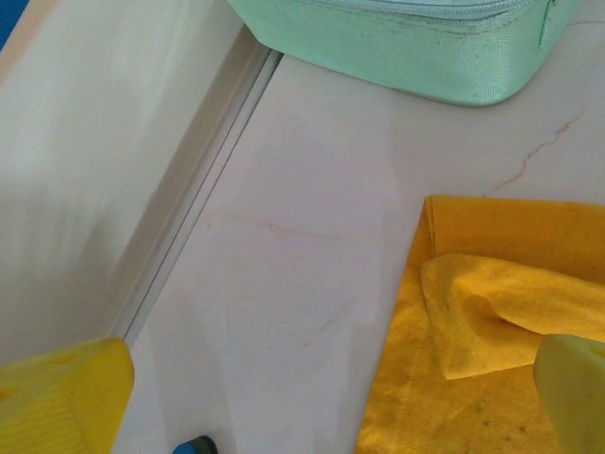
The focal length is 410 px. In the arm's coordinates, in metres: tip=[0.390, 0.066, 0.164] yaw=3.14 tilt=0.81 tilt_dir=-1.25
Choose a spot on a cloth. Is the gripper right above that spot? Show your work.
Cloth: at (535, 266)
Spot straight below the gripper: (415, 343)
Error right in the image ≈ 0.065 m
Error up in the image ≈ 0.037 m
Image right, in the arm's axes = (cos(yaw), sin(yaw)) = (cos(3.14), sin(3.14)) = (-1.000, 0.002)
Image up, in the arm's axes = (-sin(yaw), cos(yaw)) = (-0.002, -1.000)
Move = error right * image right + error up * image up = 0.065 * (-1.000, 0.002) + 0.037 * (-0.002, -1.000) = (-0.065, -0.037) m
New position = tip + move = (0.390, 0.066) + (-0.065, -0.037) = (0.325, 0.029) m
Length of the move = sqrt((-0.065)^2 + (-0.037)^2) = 0.075 m
Lined up (within 0.02 m)? 0.075 >= 0.02, so no
